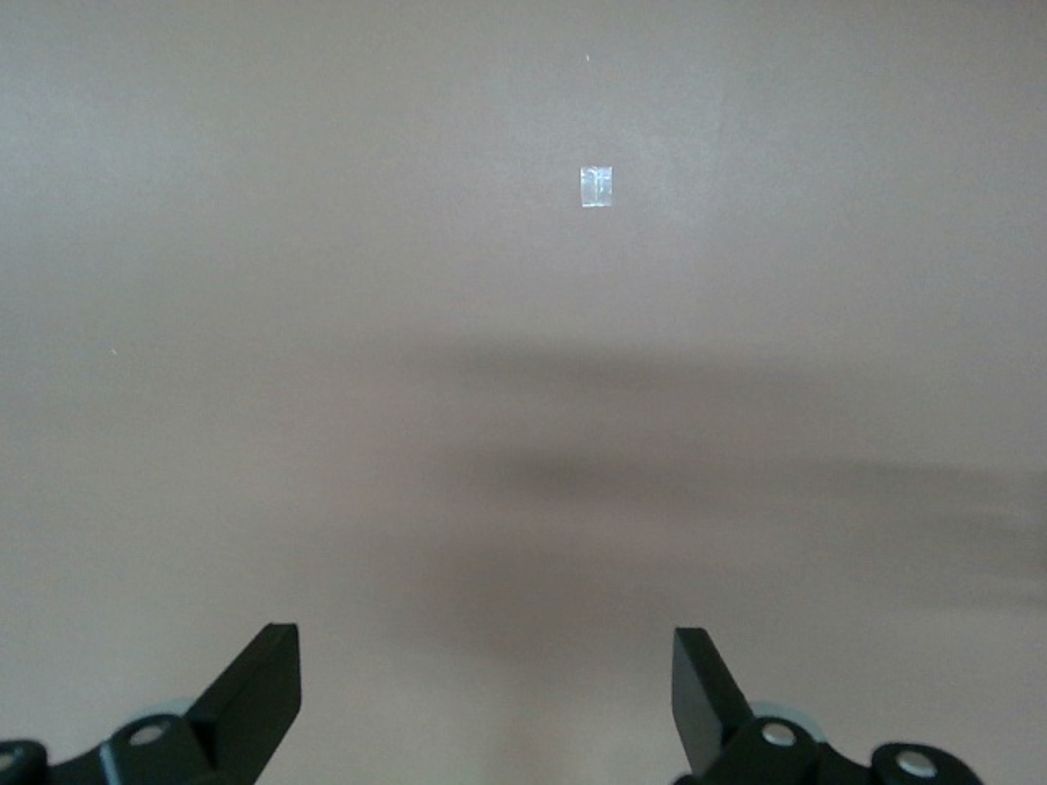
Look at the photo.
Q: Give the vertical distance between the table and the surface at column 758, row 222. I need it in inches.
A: 0.0 inches
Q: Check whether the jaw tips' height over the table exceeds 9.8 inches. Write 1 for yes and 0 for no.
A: 1
